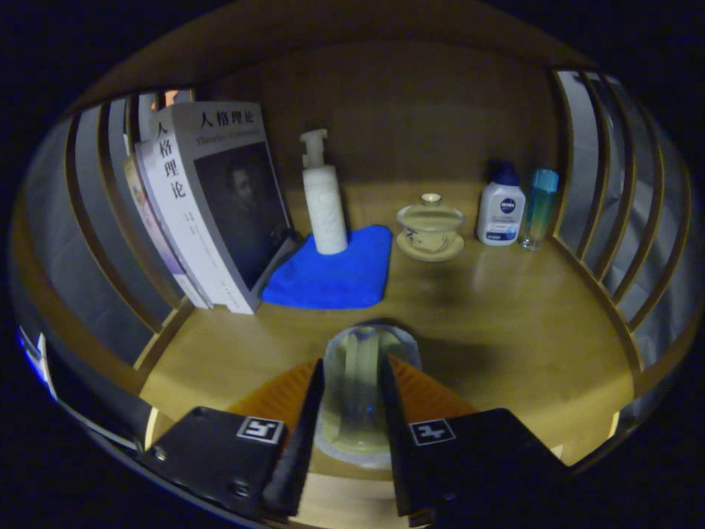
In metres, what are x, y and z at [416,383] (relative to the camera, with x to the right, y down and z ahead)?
(0.032, 0.070, 0.104)

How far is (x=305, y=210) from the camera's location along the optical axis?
13.50 inches

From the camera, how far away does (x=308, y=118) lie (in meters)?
0.251

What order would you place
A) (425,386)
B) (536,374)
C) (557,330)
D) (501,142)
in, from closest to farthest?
1. (425,386)
2. (536,374)
3. (557,330)
4. (501,142)

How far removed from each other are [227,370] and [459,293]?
0.249 m

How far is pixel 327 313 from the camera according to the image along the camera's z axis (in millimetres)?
234

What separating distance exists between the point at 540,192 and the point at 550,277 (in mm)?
124

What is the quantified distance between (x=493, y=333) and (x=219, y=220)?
28.2 centimetres

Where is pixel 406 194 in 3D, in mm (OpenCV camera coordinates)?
(73, -110, 304)

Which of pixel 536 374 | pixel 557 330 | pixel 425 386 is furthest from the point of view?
pixel 557 330

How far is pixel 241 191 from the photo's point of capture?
0.763 ft

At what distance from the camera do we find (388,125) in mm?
247

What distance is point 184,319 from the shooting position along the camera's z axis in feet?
0.804

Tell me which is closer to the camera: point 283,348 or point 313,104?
point 283,348

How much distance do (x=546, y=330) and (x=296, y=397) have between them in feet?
0.714

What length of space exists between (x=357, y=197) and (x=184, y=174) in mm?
228

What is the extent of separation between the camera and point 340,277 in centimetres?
24.7

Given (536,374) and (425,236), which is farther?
(425,236)

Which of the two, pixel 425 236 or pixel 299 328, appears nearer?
pixel 299 328

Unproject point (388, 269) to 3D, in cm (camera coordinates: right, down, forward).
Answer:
(4.2, 0.6, 28.1)

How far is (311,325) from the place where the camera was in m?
0.222

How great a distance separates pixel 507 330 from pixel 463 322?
1.76 inches

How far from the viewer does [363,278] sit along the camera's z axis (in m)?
0.241
